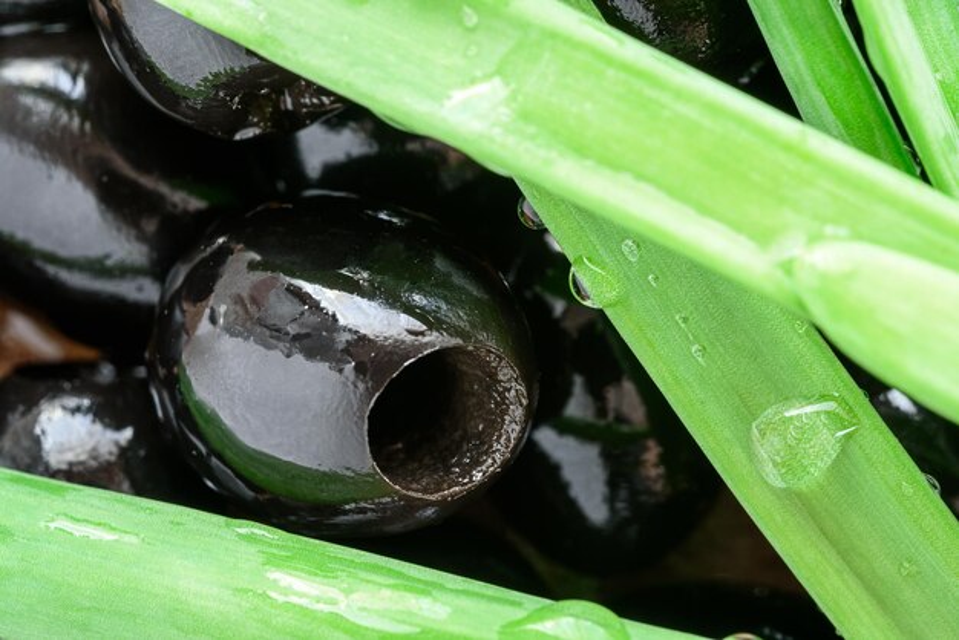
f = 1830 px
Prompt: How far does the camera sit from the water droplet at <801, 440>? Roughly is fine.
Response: approximately 9 centimeters

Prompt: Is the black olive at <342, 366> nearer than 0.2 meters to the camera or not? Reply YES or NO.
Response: YES

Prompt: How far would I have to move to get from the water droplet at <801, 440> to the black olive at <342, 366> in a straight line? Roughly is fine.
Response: approximately 2 centimeters

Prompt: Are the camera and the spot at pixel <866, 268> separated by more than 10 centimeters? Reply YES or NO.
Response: NO

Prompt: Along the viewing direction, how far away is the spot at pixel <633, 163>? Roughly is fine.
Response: approximately 8 centimeters

